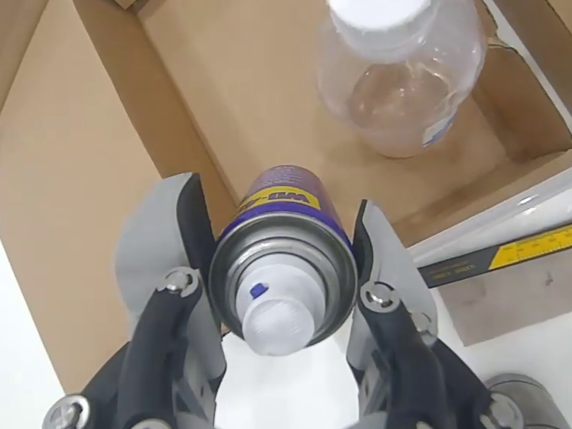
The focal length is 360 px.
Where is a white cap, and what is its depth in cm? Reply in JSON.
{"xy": [279, 302], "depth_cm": 9.2}
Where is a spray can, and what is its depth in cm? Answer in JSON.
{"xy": [283, 265], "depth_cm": 10.0}
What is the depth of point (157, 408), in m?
0.068
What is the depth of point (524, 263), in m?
0.236
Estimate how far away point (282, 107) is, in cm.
28.6
